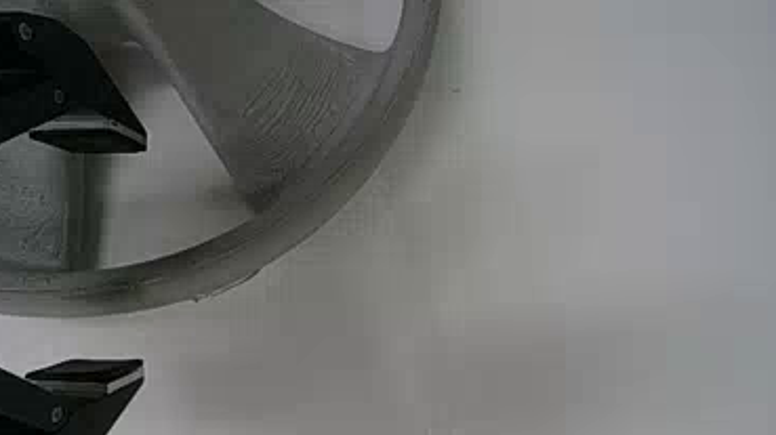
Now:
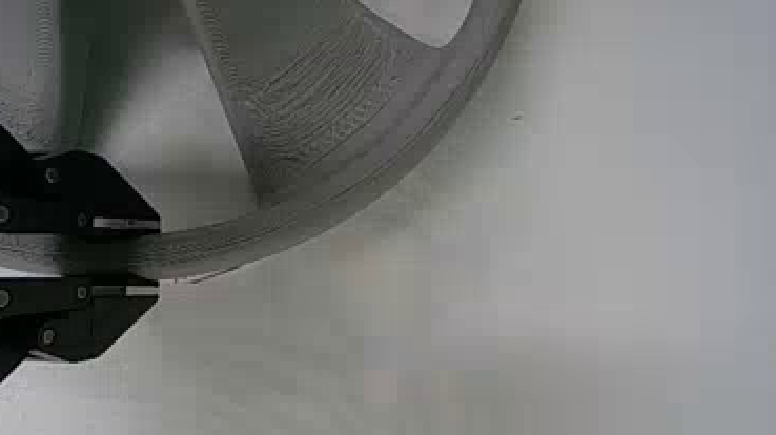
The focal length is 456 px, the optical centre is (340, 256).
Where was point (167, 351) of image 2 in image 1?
[187, 374]
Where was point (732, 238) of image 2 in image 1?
[647, 149]
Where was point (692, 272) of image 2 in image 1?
[622, 186]
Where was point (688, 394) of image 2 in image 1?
[647, 291]
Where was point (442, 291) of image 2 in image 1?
[414, 258]
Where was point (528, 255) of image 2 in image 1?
[480, 208]
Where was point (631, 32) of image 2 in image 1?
out of view
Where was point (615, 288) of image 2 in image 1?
[561, 217]
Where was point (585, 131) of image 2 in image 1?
[500, 90]
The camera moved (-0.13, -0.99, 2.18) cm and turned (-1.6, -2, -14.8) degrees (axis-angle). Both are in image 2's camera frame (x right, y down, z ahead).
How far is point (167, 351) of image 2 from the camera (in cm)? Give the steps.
In image 1: (187, 374)
Lens distortion: small
With the camera's turn undone = (187, 374) rotated by (1.6, 2, 14.8) degrees = (182, 319)
Parallax in y = 319 − 351 = -32 px
Pixels from centre = 319 − 256 = 63 px
Depth = (focal length × move down − pixels from centre × move ahead) / parallax = (456 × (-0.99) − 63 × 2.18) / (-32) = (-451.44 − 137.34) / (-32) = -588.78 / (-32) = 18.4 cm
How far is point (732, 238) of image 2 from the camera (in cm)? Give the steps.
In image 1: (647, 149)
Lens distortion: small
With the camera's turn undone = (647, 149) rotated by (1.6, 2, 14.8) degrees = (692, 220)
Parallax in x = 692 − 732 = -40 px
Pixels from centre = 692 − 340 = 352 px
Depth = (focal length × move right − pixels from centre × move ahead) / parallax = (456 × (-0.13) − 352 × 2.18) / (-40) = (-59.28 − 767.36) / (-40) = -826.64 / (-40) = 20.7 cm
